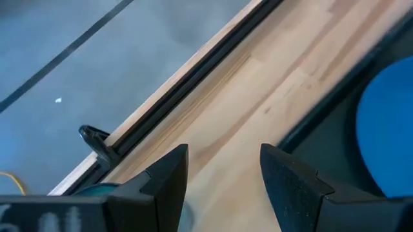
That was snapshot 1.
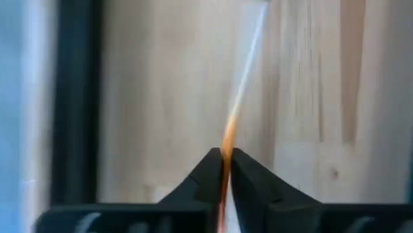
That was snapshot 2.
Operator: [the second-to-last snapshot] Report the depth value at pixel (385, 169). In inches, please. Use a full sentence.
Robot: Judging by eye, pixel (385, 169) is 9.7 inches from the camera.
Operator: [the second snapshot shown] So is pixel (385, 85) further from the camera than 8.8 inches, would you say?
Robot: no
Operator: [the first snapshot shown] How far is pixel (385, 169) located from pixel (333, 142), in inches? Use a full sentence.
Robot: The straight-line distance between pixel (385, 169) and pixel (333, 142) is 2.4 inches.
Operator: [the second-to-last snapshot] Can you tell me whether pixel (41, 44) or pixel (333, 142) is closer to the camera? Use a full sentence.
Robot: In the comparison between pixel (41, 44) and pixel (333, 142), the closer to the camera is pixel (333, 142).
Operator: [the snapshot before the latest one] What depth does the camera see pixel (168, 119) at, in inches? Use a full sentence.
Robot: The estimated depth of pixel (168, 119) from the camera is 12.7 inches.
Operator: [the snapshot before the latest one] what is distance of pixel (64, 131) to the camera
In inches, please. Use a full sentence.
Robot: Pixel (64, 131) sits 53.7 inches from the camera.
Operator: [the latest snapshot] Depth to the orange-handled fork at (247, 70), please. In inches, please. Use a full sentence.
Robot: Seen from the camera, the orange-handled fork at (247, 70) lies at a depth of 4.8 inches.
